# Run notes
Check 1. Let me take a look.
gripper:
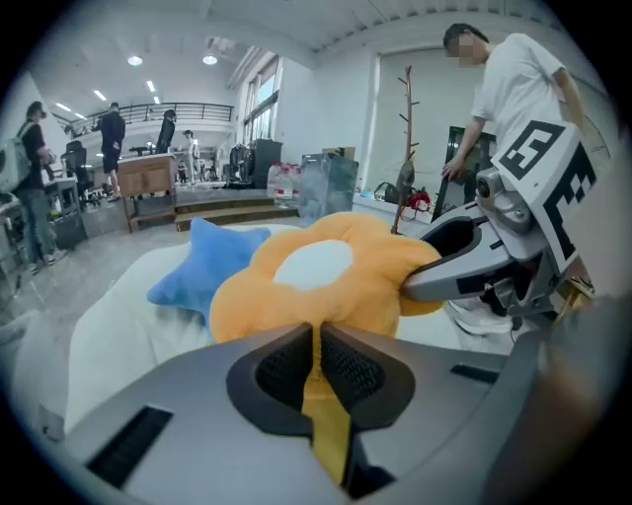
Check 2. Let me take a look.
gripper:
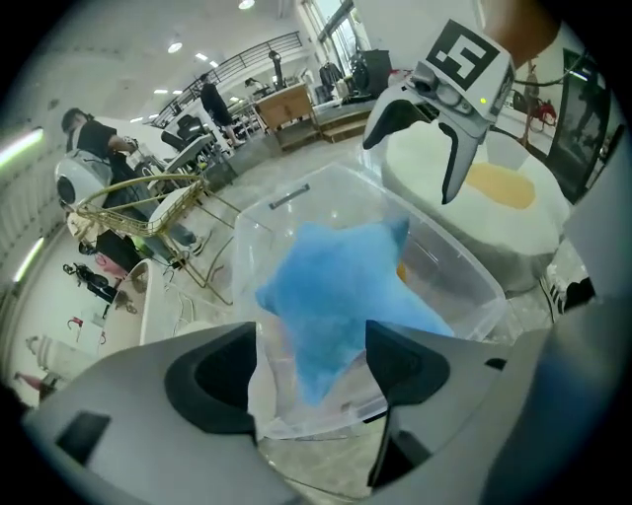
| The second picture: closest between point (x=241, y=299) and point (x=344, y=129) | point (x=241, y=299) |
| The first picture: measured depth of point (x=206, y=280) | 0.25m |
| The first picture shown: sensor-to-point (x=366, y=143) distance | 1.62m |
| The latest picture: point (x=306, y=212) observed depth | 0.61m |
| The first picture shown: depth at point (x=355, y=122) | 1.56m |
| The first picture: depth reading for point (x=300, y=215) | 1.98m |
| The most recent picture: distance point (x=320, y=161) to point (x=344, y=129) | 0.68m |
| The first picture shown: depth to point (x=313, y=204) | 1.75m |
